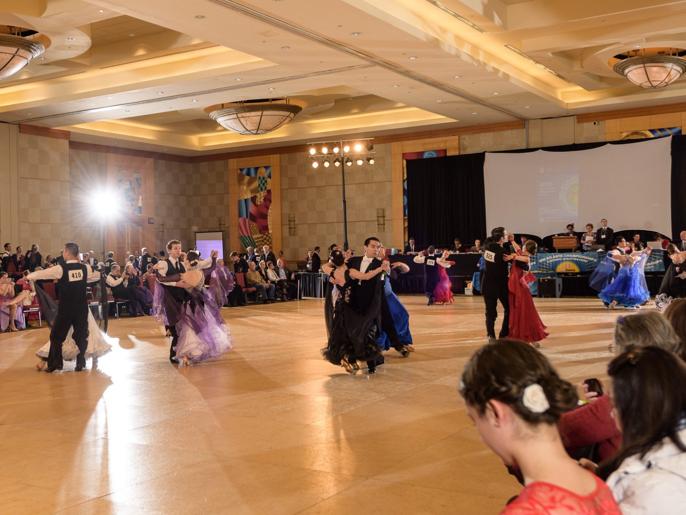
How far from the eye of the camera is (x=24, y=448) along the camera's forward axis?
16.7 feet

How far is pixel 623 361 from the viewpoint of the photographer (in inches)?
73.8

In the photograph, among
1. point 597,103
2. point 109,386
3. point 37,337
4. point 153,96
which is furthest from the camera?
point 597,103

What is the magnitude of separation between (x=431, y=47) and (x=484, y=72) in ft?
7.00

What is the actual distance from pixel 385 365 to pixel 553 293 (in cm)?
995

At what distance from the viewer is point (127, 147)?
70.5 feet

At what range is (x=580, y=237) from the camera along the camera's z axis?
718 inches

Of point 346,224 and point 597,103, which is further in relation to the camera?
point 346,224

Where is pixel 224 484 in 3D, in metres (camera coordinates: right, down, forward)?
(-0.65, 1.24, 4.23)

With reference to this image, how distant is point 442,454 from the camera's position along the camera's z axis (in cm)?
480

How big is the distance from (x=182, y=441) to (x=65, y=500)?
1.26 meters

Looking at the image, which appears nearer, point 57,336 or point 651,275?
point 57,336

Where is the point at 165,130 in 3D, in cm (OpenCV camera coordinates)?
(-500, -357, 2150)

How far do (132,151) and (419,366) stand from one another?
51.6ft

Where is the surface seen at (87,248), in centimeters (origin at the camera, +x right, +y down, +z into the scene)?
(-687, -23, 2040)

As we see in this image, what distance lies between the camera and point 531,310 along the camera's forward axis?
9316mm

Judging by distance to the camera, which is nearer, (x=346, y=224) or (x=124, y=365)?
(x=124, y=365)

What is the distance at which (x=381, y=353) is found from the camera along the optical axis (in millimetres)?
7867

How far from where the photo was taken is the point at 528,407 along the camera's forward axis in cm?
166

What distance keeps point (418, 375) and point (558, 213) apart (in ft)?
40.7

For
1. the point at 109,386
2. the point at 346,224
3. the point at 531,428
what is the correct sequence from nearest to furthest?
the point at 531,428 < the point at 109,386 < the point at 346,224

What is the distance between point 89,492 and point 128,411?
211 centimetres

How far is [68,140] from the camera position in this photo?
1815cm
